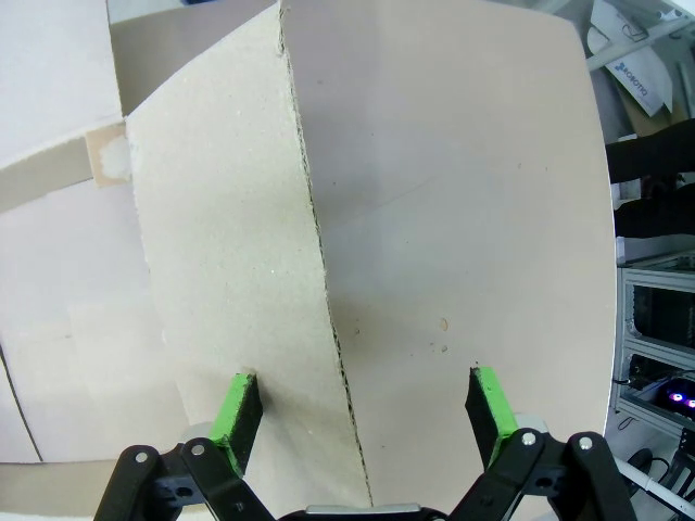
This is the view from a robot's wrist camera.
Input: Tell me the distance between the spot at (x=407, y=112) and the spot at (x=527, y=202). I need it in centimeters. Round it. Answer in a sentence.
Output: The spot at (x=407, y=112) and the spot at (x=527, y=202) sit about 14 cm from each other.
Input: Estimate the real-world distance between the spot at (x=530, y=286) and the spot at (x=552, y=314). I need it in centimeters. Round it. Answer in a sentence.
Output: The distance separating the spot at (x=530, y=286) and the spot at (x=552, y=314) is roughly 4 cm.
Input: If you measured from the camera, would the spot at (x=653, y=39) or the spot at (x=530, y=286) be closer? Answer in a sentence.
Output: Of the spot at (x=530, y=286) and the spot at (x=653, y=39), the one nearer the lens is the spot at (x=530, y=286).
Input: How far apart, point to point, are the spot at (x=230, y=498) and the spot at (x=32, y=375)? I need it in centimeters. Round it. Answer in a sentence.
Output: Measured in 3D, the distance from the spot at (x=230, y=498) to the spot at (x=32, y=375) is 33 cm.
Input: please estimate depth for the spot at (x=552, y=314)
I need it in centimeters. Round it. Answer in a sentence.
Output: The distance from the camera to the spot at (x=552, y=314) is 36 cm.
